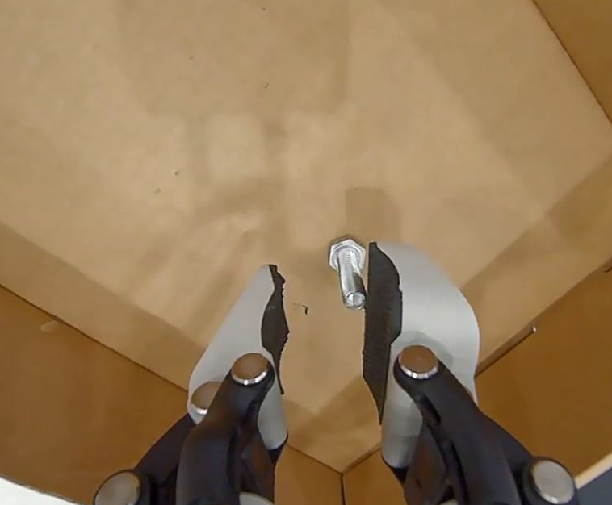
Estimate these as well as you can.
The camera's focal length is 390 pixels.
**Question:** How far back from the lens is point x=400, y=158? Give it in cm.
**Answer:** About 14.0 cm.

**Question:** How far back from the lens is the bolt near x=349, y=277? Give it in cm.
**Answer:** About 13.9 cm.

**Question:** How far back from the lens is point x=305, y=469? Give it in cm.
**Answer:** About 19.1 cm.

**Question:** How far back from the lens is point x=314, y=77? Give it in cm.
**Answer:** About 13.2 cm.

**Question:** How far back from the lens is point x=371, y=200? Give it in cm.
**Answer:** About 14.7 cm.

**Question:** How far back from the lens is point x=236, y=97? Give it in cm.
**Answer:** About 13.6 cm.

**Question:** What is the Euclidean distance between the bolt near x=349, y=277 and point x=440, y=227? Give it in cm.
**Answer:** About 4.3 cm.

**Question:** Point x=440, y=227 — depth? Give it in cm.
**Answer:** About 14.9 cm.

